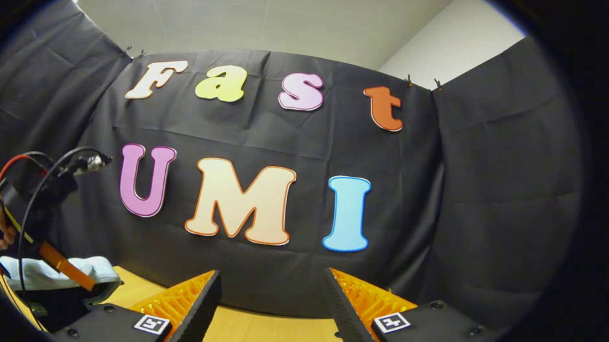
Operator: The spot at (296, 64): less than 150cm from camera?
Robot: Yes
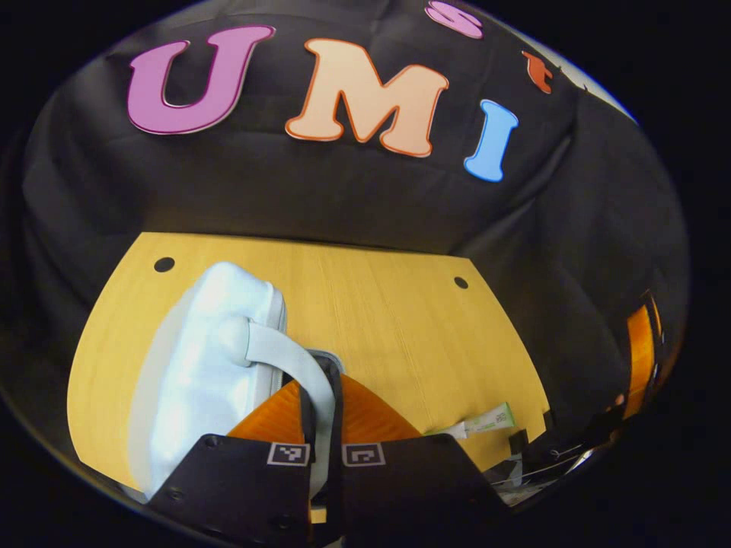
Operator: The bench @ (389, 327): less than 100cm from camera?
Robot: Yes
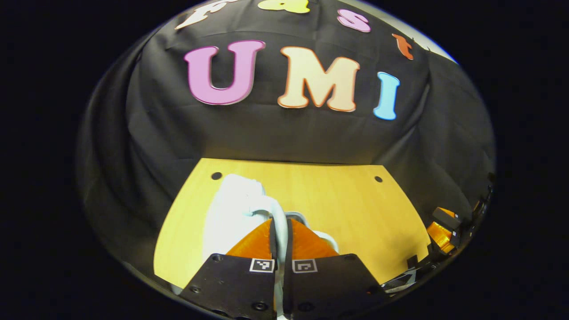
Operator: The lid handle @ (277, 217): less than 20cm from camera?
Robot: Yes
